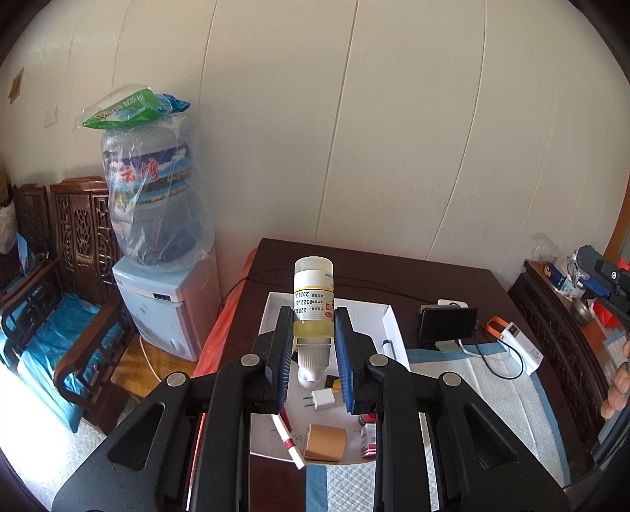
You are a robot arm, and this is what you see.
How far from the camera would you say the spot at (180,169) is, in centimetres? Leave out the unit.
46.5

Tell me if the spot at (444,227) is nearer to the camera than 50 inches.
Yes

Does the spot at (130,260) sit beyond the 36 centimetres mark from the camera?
Yes

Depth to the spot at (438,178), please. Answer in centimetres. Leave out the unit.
61.5

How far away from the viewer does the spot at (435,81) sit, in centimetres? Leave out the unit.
46.0

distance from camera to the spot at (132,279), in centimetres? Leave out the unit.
52.1

